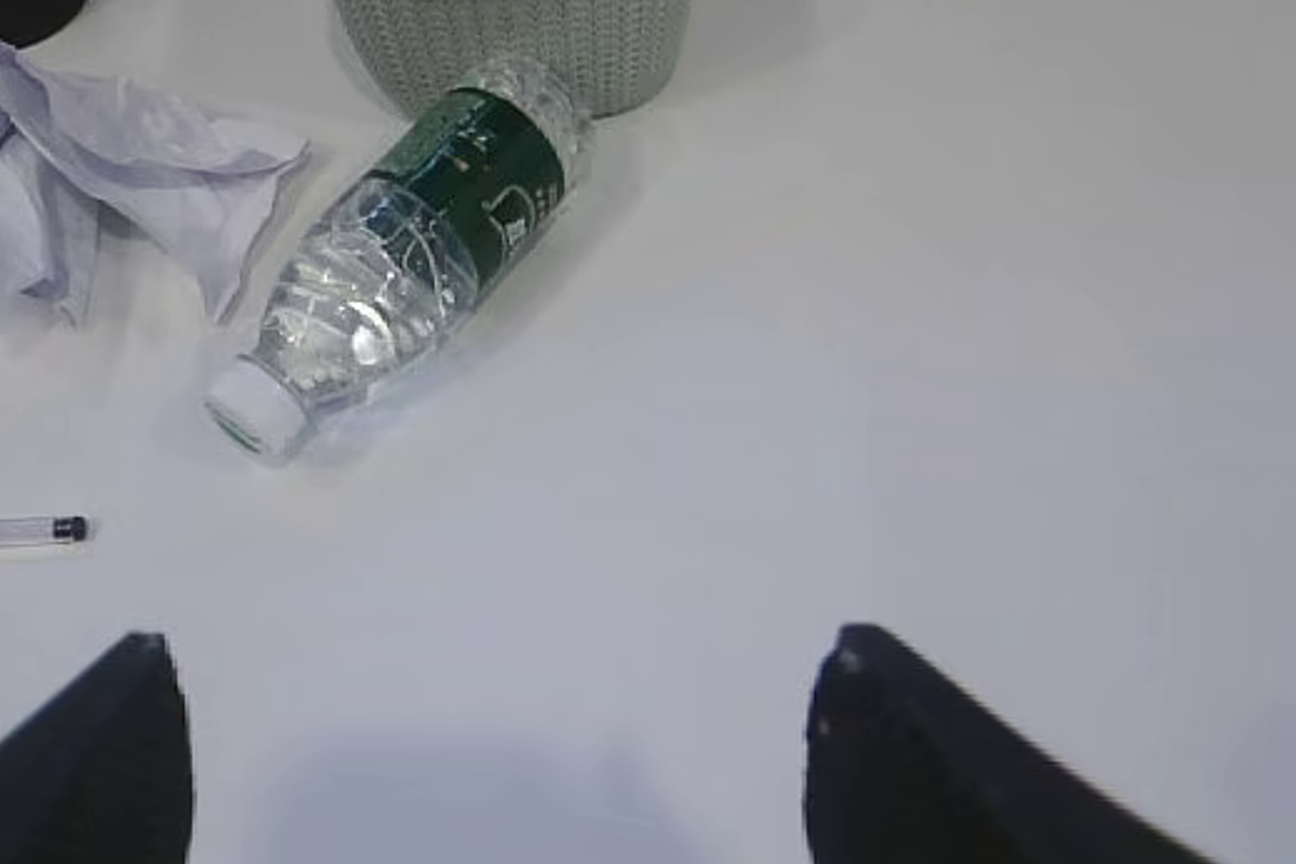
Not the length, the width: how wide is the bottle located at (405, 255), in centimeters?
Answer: Approx. 6.1 cm
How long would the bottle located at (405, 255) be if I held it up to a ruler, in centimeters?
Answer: Approx. 17.6 cm
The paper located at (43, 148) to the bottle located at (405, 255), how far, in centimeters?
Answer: Approx. 14.8 cm
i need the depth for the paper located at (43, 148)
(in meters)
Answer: Approx. 0.452 m
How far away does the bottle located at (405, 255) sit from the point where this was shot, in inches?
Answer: Approx. 16.3 in
